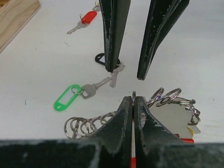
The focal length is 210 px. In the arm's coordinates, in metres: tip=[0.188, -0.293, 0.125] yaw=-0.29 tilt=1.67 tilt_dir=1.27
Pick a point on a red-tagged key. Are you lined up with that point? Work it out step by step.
Red-tagged key: pixel (89, 17)
Spot straight below the gripper: (145, 165)
Offset right in the image ≈ -0.108 m
Offset up in the image ≈ 0.312 m
Image right, in the arm's axes = (cos(yaw), sin(yaw)) = (cos(-0.29), sin(-0.29)) = (0.958, -0.286)
Image up, in the arm's axes = (-sin(yaw), cos(yaw)) = (0.286, 0.958)
Move = offset right × image right + offset up × image up = -0.108 × (0.958, -0.286) + 0.312 × (0.286, 0.958) = (-0.014, 0.330) m
Goal = tip + move = (0.188, -0.293) + (-0.014, 0.330) = (0.174, 0.037) m
Distance to move = √((-0.014)² + 0.330²) = 0.330 m
Lined up (within 0.02 m)? 0.330 ≥ 0.02, so no
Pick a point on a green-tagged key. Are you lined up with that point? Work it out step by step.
Green-tagged key: pixel (67, 98)
Spot straight below the gripper: (145, 165)
Offset right in the image ≈ -0.107 m
Offset up in the image ≈ 0.097 m
Image right, in the arm's axes = (cos(yaw), sin(yaw)) = (cos(-0.29), sin(-0.29)) = (0.958, -0.286)
Image up, in the arm's axes = (-sin(yaw), cos(yaw)) = (0.286, 0.958)
Move = offset right × image right + offset up × image up = -0.107 × (0.958, -0.286) + 0.097 × (0.286, 0.958) = (-0.075, 0.124) m
Goal = tip + move = (0.188, -0.293) + (-0.075, 0.124) = (0.113, -0.169) m
Distance to move = √((-0.075)² + 0.124²) = 0.145 m
Lined up (within 0.02 m)? 0.145 ≥ 0.02, so no
